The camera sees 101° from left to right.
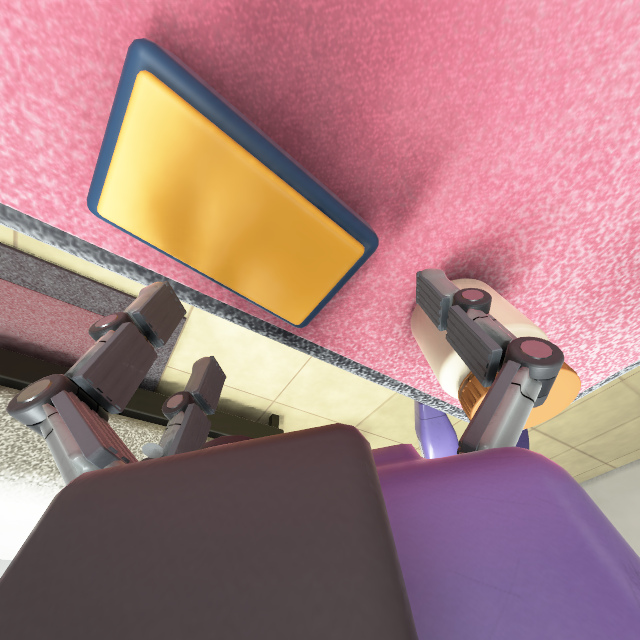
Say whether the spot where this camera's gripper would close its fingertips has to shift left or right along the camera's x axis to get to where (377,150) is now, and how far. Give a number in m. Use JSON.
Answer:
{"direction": "right", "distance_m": 0.044}

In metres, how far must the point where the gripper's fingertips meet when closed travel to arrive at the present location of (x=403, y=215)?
0.103

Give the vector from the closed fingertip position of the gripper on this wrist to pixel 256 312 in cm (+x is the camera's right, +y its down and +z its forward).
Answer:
(-4.7, -0.1, 7.5)

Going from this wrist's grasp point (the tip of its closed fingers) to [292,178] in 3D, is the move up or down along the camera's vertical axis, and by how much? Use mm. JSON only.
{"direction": "up", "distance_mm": 70}

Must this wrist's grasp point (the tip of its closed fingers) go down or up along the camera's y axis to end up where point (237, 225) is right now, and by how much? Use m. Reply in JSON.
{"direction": "up", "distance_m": 0.046}

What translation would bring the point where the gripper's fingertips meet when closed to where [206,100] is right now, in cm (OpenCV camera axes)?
(-4.3, -9.4, -3.4)

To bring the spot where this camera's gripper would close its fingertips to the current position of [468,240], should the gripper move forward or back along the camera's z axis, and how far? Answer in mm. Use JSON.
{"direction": "forward", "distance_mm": 49}

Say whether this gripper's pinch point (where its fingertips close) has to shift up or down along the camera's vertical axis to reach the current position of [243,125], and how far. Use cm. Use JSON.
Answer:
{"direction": "up", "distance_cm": 8.9}

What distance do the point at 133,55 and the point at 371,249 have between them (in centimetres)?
14.0

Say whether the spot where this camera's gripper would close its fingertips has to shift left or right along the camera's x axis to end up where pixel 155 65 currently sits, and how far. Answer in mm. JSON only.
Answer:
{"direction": "left", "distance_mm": 61}

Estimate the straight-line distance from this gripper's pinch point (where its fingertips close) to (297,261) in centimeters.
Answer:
3.1

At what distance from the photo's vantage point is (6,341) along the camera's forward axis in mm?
1141

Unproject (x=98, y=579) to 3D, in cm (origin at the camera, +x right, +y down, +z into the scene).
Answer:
(-1.6, 1.8, 1.9)

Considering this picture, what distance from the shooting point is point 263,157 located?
0.437 ft

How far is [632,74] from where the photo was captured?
0.151 m

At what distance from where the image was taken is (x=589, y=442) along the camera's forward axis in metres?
2.109

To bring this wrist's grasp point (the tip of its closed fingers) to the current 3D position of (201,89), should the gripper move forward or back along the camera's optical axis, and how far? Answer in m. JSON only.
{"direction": "back", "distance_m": 0.035}

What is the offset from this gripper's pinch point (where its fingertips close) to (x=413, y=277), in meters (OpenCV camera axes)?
(0.086, -0.030, 0.065)
